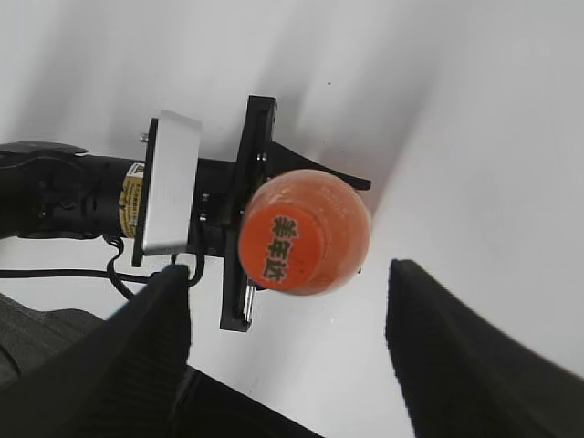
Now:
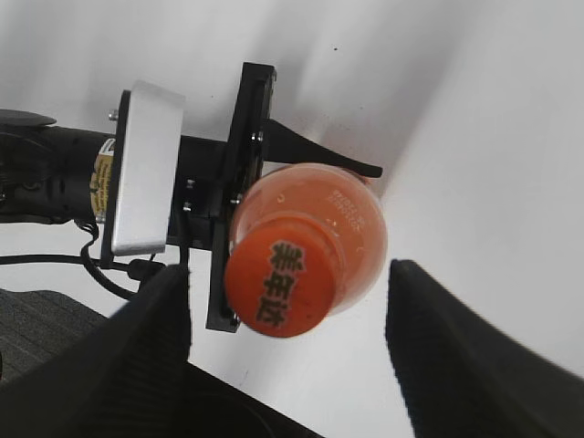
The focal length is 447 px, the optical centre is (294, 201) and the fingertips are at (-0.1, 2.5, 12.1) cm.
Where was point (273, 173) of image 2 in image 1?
[274, 178]
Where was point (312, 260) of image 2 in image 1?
[303, 229]
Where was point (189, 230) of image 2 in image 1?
[204, 239]
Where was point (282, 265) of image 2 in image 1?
[281, 234]
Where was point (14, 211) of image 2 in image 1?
[51, 228]
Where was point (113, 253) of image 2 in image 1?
[144, 251]
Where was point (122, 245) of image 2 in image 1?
[151, 244]
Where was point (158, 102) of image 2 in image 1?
[180, 127]
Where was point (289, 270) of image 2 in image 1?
[287, 237]
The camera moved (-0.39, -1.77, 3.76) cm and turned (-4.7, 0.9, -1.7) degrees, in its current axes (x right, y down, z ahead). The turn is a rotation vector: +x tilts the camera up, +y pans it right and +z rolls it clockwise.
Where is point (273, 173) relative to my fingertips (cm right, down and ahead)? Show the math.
Match in image 1: (274, 178)
Lens distortion: small
Corrected for the turn = (274, 178) rotated by (4.7, -0.9, 1.7) degrees = (268, 140)
Disparity in y = 140 - 173 = -33 px
Pixels from centre = 140 - 201 = -61 px
Depth = (focal length * move down - pixels from centre * move ahead) / disparity = (447 * (-1.77) - (-61) * 3.76) / (-33) = (-791.19 - (-229.36)) / (-33) = -561.83 / (-33) = 17.0 cm
Right of the camera = (x - centre x) * depth / focal length = (273 - 294) * 17.0 / 447 = -0.8 cm
Down from the camera = (y - centre y) * depth / focal length = (173 - 201) * 17.0 / 447 = -1.1 cm
From the fingertips = (right, down, depth) - fingertips = (-0.8, -1.1, 17.0) - (-0.1, 2.5, 12.1) = (-0.7, -3.6, 4.9) cm
If I closed now, would that point be between the fingertips? no
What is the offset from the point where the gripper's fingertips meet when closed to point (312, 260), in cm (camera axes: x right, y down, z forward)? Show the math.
Match in image 1: (303, 229)
Lens distortion: small
Corrected for the turn = (303, 229) rotated by (4.7, -0.9, 1.7) degrees = (296, 192)
Disparity in y = 192 - 260 = -68 px
Pixels from centre = 192 - 201 = -9 px
Depth = (focal length * move down - pixels from centre * move ahead) / disparity = (447 * (-1.77) - (-9) * 3.76) / (-68) = (-791.19 - (-33.84)) / (-68) = -757.35 / (-68) = 11.1 cm
Right of the camera = (x - centre x) * depth / focal length = (312 - 294) * 11.1 / 447 = 0.4 cm
Down from the camera = (y - centre y) * depth / focal length = (260 - 201) * 11.1 / 447 = 1.5 cm
From the fingertips = (right, down, depth) - fingertips = (0.4, 1.5, 11.1) - (-0.1, 2.5, 12.1) = (0.5, -1.0, -1.0) cm
If I closed now, would that point be between the fingertips? maybe
